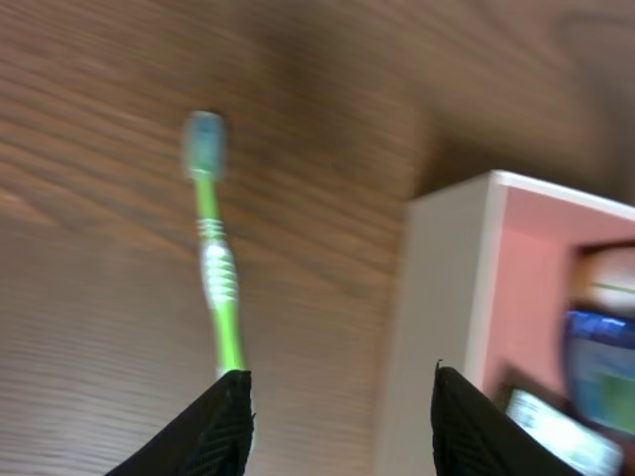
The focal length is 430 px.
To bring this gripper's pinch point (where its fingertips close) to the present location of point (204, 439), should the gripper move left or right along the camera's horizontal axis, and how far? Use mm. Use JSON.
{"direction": "left", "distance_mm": 21}

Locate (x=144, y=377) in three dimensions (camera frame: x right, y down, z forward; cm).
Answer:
(-9.4, 7.6, 23.7)

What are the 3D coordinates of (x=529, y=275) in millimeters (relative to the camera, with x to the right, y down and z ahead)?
(156, 28, 309)

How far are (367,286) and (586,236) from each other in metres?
0.157

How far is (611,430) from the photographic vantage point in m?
0.270

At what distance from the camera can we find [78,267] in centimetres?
23.5

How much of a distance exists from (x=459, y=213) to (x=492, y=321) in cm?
11.2

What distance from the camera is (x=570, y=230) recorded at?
0.916 ft

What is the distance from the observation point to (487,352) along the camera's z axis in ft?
0.961

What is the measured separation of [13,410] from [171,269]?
0.336ft

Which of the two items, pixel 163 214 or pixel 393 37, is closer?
pixel 163 214

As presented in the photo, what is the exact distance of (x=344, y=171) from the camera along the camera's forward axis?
11.06 inches

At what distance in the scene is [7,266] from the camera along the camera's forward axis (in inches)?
8.90

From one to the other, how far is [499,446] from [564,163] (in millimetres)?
328

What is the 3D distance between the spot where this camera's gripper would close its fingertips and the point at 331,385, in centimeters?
17.8

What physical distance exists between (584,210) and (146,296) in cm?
24.9

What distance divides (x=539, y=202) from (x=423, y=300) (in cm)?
8.3

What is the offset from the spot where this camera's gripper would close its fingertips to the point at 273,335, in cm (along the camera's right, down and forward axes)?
(-2.9, 2.4, 16.3)

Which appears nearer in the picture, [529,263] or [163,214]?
[163,214]

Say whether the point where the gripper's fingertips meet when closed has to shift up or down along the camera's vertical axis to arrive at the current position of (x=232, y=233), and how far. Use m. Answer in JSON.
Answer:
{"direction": "up", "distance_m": 0.037}

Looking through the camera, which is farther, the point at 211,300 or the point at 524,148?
the point at 524,148

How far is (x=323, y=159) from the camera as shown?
0.911 ft

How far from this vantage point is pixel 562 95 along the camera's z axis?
0.336m

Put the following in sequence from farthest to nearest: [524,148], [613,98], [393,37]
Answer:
1. [613,98]
2. [524,148]
3. [393,37]

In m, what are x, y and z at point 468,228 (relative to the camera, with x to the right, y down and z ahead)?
(0.076, -0.005, 0.213)

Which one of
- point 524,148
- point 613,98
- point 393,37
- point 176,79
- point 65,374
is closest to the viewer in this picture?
point 65,374

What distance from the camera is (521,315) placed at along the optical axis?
30.4cm
